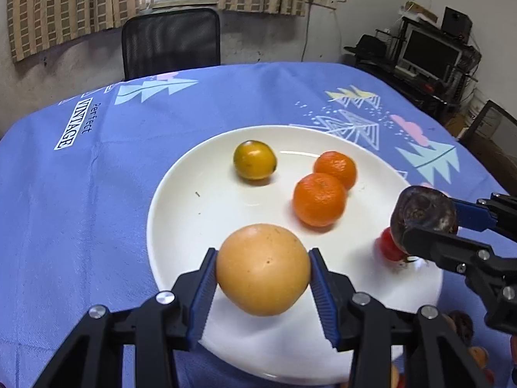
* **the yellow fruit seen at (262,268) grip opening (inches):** 1.7
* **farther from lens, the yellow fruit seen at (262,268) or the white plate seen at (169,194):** white plate
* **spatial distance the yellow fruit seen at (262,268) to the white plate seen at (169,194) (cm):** 12.3
